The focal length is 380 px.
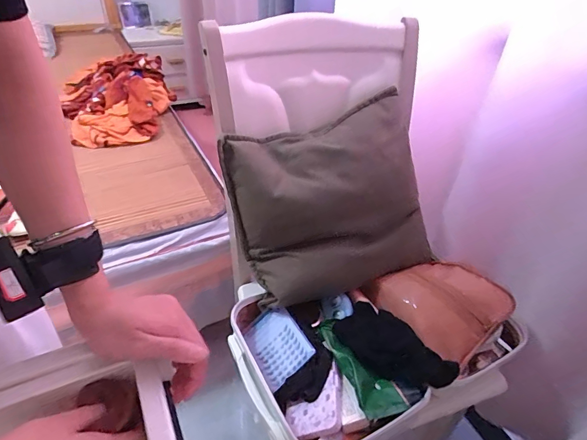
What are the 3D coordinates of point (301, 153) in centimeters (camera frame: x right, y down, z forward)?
(1.4, -11.8, 68.4)

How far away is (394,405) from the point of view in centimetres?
54.7

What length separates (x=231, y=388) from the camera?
3.371ft

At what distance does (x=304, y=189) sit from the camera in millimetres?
659

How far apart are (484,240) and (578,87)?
1.615 feet

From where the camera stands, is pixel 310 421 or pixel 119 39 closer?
pixel 310 421

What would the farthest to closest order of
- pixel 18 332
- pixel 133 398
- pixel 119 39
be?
pixel 119 39 → pixel 18 332 → pixel 133 398

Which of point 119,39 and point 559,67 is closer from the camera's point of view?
point 559,67

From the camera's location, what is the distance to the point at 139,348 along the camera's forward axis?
1.115ft

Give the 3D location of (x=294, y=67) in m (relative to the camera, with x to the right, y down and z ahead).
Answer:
(0.002, -0.300, 0.759)

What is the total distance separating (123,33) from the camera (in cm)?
218.5

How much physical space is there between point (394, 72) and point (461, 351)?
516mm

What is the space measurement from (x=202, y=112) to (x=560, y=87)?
2170 mm

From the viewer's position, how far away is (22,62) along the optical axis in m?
0.292

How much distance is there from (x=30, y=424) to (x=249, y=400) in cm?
78.0

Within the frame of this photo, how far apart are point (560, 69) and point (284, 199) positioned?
1.323 ft

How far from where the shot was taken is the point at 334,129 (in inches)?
27.92

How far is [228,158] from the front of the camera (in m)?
0.644

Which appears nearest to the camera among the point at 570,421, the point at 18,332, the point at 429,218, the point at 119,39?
the point at 18,332

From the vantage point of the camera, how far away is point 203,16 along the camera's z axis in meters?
1.973

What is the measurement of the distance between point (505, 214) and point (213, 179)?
2.375 ft

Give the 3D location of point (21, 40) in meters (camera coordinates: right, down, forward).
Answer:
(-0.204, -0.135, 0.288)

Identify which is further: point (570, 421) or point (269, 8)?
point (269, 8)
